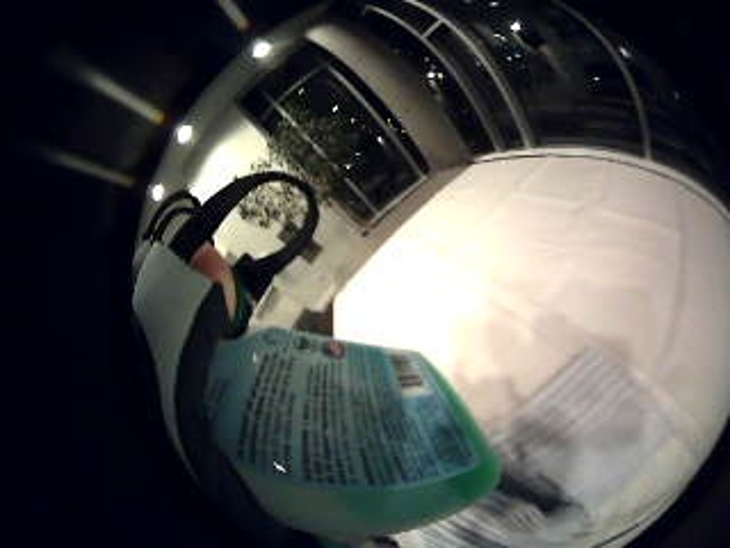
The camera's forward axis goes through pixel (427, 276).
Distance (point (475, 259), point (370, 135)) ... 1.812 m
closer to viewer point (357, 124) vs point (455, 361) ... Point (455, 361)
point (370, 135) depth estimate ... 1.417 m
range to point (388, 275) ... 0.572 m
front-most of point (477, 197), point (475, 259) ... Point (475, 259)
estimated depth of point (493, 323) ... 0.252 m
